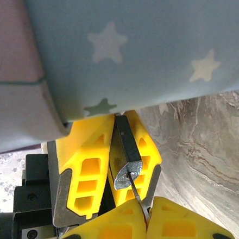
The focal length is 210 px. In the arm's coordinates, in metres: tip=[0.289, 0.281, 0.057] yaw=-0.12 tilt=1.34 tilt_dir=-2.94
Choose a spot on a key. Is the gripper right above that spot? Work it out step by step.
Key: pixel (144, 208)
Spot straight below the gripper: (229, 189)
Gap right in the picture ≈ 0.005 m (measured parallel to the ground, though from here the point appears left of the landing spot)
Gap up in the picture ≈ 0.013 m (measured parallel to the ground, though from here the point appears below the landing spot)
Picture right, in the arm's axes = (cos(yaw), sin(yaw)) = (cos(-0.12), sin(-0.12)) = (0.993, -0.120)
Picture up, in the arm's axes = (-sin(yaw), cos(yaw)) = (0.120, 0.993)
Move = gap right * picture right + gap up * picture up = 0.005 * (0.993, -0.120) + 0.013 * (0.120, 0.993) = (0.007, 0.012) m
Goal = tip + move = (0.289, 0.281) + (0.007, 0.012) = (0.296, 0.293) m
Distance to move = sqrt(0.007^2 + 0.012^2) = 0.014 m
Lined up (within 0.02 m)? 0.014 < 0.02, so yes
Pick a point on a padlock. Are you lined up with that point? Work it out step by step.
Padlock: pixel (128, 142)
Spot straight below the gripper: (229, 189)
Gap right in the picture ≈ -0.029 m
Gap up in the picture ≈ 0.015 m
Picture right, in the arm's axes = (cos(yaw), sin(yaw)) = (cos(-0.12), sin(-0.12)) = (0.993, -0.120)
Picture up, in the arm's axes = (-sin(yaw), cos(yaw)) = (0.120, 0.993)
Move = gap right * picture right + gap up * picture up = -0.029 * (0.993, -0.120) + 0.015 * (0.120, 0.993) = (-0.027, 0.018) m
Goal = tip + move = (0.289, 0.281) + (-0.027, 0.018) = (0.262, 0.299) m
Distance to move = sqrt((-0.027)^2 + 0.018^2) = 0.032 m
Lined up (within 0.02 m)? 0.032 >= 0.02, so no
